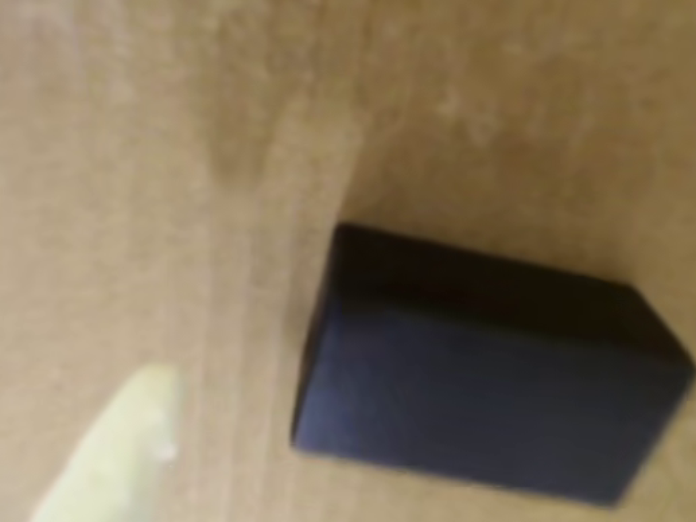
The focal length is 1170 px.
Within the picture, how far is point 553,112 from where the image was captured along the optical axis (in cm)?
10.6

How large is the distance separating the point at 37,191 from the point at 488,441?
0.05 m

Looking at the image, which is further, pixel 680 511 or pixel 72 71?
pixel 680 511

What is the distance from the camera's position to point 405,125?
0.11 m

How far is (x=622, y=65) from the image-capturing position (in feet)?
0.34

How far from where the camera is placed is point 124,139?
10.7 centimetres

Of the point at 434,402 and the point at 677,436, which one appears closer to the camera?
the point at 434,402

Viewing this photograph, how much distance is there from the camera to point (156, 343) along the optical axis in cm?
12.5

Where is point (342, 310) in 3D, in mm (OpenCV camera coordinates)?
(0, 4, 98)

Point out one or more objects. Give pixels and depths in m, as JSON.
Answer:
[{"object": "block", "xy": [483, 380], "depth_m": 0.105}]

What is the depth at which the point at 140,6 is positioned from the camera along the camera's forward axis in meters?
0.10

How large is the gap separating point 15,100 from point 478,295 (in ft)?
0.15

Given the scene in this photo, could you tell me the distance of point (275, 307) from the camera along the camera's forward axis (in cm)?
12.2

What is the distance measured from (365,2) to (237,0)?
0.036 feet

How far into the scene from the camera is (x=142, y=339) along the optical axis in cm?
12.4

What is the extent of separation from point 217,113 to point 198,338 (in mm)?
30

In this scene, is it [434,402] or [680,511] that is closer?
[434,402]

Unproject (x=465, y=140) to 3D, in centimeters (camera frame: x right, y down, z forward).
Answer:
(1.1, -1.1, 10.8)
